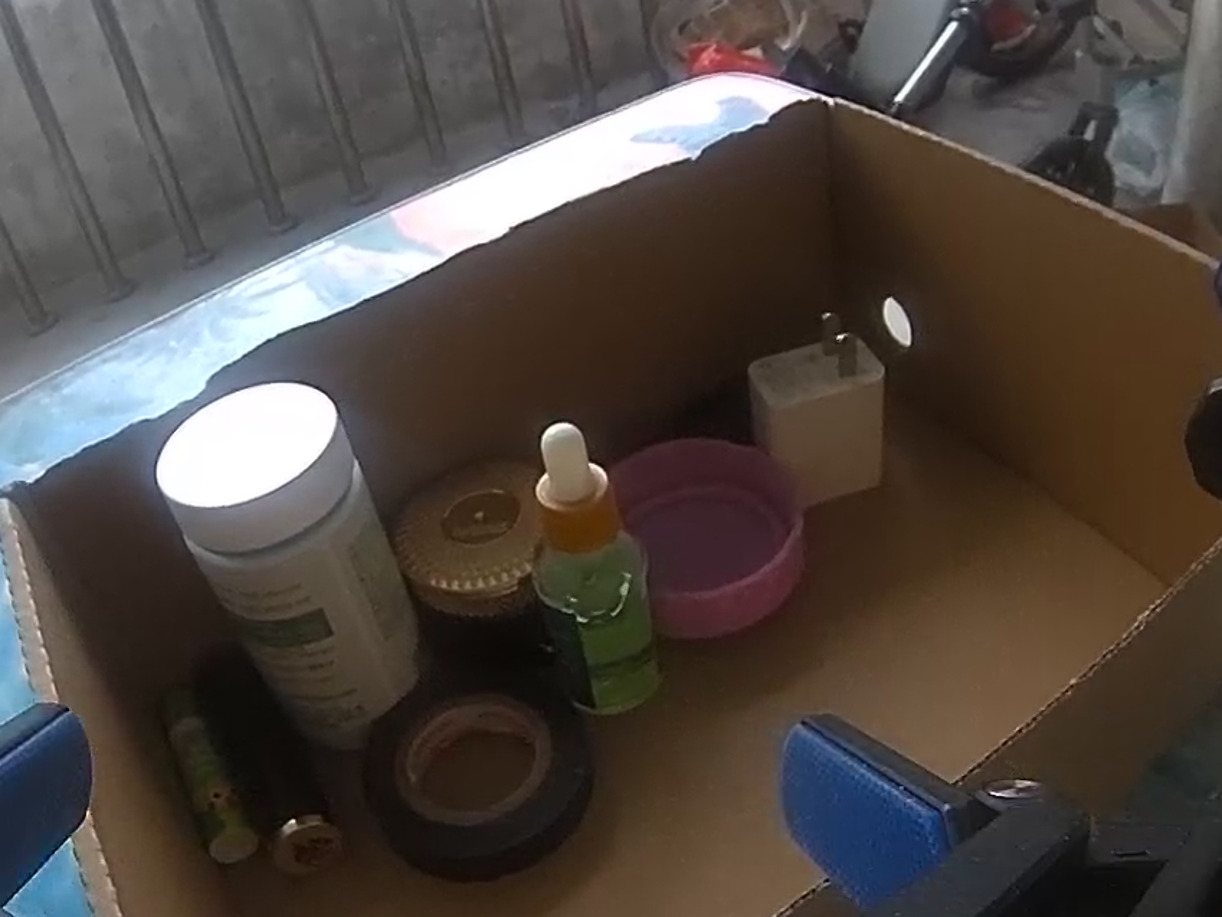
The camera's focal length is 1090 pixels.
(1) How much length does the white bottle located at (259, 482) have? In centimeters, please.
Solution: ~10.1 centimeters.
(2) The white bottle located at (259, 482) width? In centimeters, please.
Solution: ~4.7 centimeters.
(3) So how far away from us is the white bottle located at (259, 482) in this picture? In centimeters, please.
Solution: ~26.4 centimeters.
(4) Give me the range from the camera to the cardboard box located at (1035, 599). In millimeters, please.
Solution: ~297 millimeters.
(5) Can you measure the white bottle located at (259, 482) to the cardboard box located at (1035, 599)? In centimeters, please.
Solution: ~23.2 centimeters.
